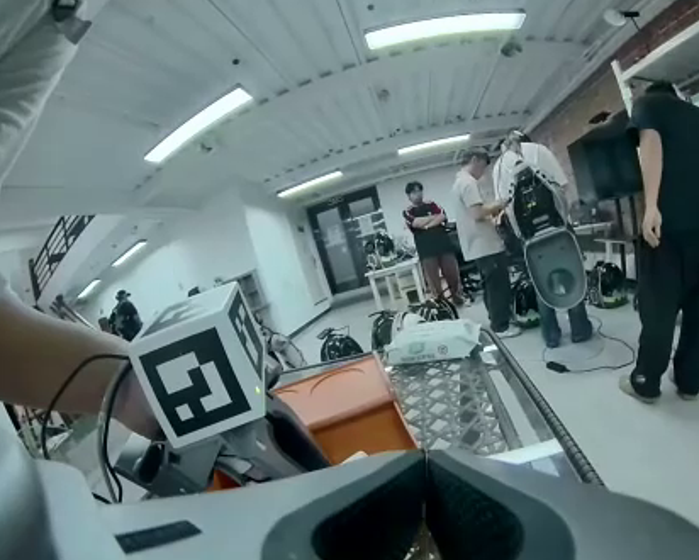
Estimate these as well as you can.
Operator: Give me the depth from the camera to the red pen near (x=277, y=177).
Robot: I can't see the red pen here.
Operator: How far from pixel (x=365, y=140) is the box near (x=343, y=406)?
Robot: Roughly 15.7ft.
